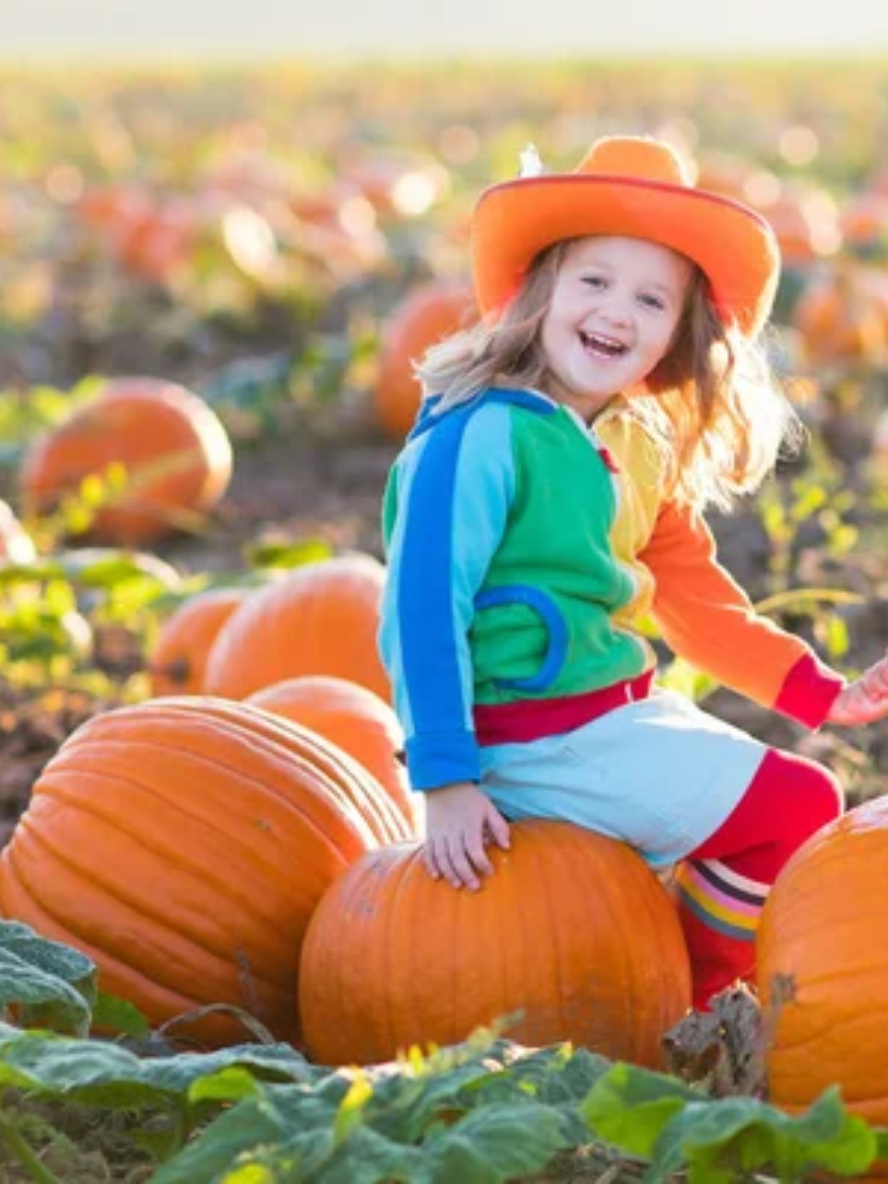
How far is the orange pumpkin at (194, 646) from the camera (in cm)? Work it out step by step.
Edges: (216, 589), (163, 695)
Actual span ≈ 27.2 cm
Apparent span = √((216 − 163)² + (695 − 589)²) = 119 px
Focal length ≈ 2470 px
Distance from the camera = focal length × actual span / apparent span = 2470 × 27.2 / 119 = 564.6 cm
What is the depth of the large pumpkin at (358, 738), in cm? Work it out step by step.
Edges: (251, 695), (417, 820)
Actual span ≈ 38.8 cm
Apparent span = √((417 − 251)² + (820 − 695)²) = 208 px
Distance from the camera = focal length × actual span / apparent span = 2470 × 38.8 / 208 = 460.8 cm
